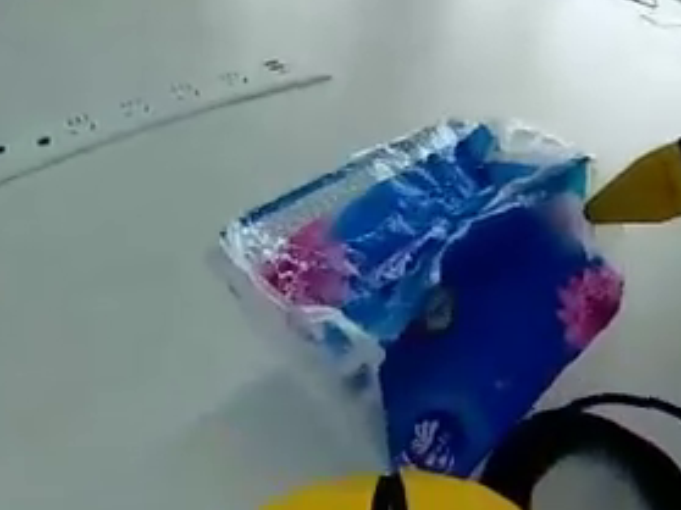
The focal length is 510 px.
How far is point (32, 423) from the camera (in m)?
0.16
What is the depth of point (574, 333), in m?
0.17
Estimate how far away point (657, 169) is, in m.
0.16
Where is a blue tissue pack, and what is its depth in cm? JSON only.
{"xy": [433, 276], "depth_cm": 15.8}
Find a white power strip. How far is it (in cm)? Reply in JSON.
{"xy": [3, 159], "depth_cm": 26.4}
